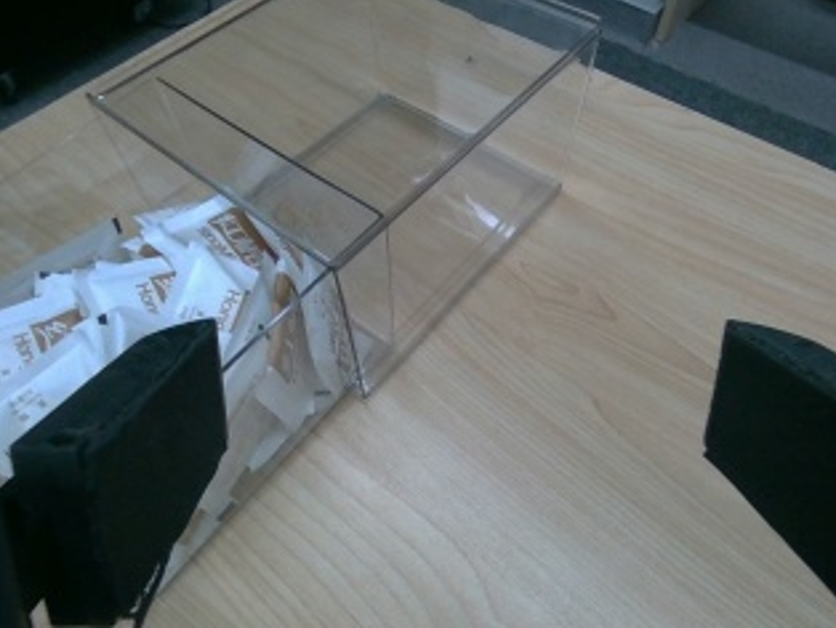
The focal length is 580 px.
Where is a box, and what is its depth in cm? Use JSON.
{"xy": [363, 115], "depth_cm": 40.8}
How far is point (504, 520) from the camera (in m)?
0.259
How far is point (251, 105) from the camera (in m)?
0.334
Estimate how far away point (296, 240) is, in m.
0.208
